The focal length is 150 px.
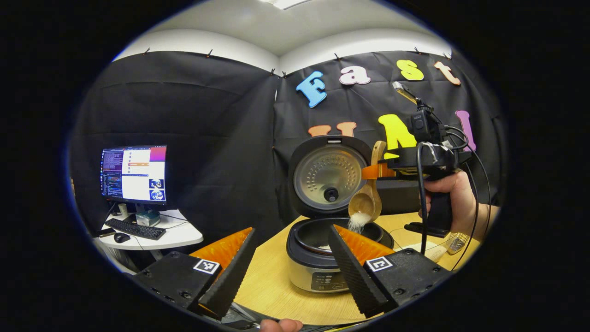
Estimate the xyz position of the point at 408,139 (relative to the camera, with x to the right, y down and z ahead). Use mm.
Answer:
(599, -165, 582)

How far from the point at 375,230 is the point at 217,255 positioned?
12.28 inches

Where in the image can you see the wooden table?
[272, 285]

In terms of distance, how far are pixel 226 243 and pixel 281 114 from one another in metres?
1.07

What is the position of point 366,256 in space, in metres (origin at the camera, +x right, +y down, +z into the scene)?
(0.053, 0.074, 0.078)

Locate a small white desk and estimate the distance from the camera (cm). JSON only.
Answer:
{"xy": [178, 234], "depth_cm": 36.4}

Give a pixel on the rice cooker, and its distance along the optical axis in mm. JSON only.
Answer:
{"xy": [322, 263], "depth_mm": 184}

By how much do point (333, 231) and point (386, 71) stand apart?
105.3cm

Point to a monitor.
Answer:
(134,174)

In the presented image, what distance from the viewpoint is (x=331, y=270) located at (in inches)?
6.80

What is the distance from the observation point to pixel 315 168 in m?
0.35

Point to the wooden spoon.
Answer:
(366,203)

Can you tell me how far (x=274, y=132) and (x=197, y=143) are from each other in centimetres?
54.1

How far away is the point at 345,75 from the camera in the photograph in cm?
78.1

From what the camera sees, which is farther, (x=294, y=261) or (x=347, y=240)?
(x=294, y=261)

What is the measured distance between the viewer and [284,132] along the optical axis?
3.289ft

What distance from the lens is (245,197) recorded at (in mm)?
886

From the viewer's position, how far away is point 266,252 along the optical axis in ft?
1.33

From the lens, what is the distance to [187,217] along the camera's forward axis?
25.79 inches

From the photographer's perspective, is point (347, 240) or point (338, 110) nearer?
point (347, 240)

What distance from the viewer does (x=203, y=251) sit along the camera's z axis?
81mm

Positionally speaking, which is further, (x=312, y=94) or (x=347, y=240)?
(x=312, y=94)
